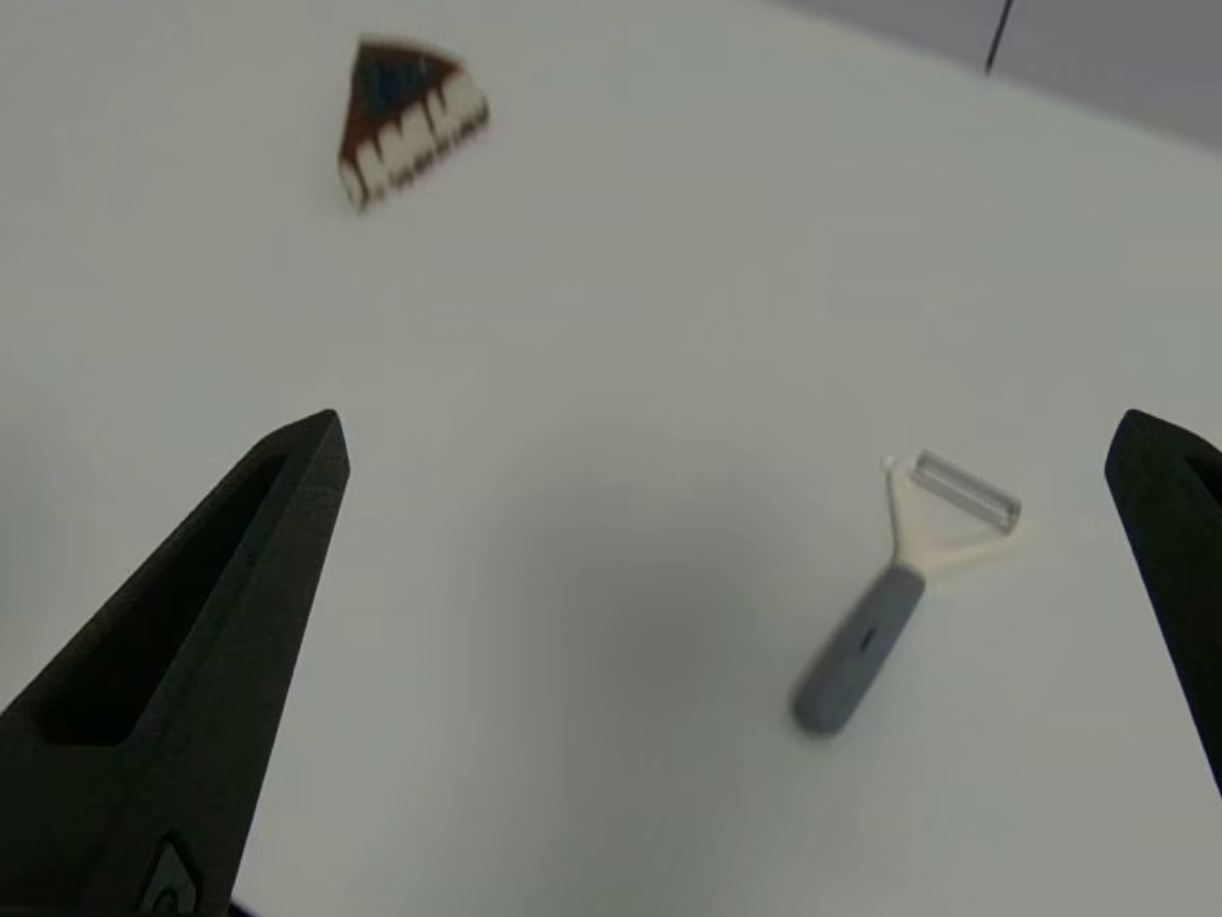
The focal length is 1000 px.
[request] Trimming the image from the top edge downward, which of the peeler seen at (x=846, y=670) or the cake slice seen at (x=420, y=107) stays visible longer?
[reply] The peeler
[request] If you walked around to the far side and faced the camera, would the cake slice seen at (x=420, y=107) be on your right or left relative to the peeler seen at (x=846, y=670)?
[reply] Right
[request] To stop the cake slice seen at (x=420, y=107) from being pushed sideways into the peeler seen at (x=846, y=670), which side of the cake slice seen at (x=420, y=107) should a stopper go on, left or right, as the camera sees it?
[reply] Right
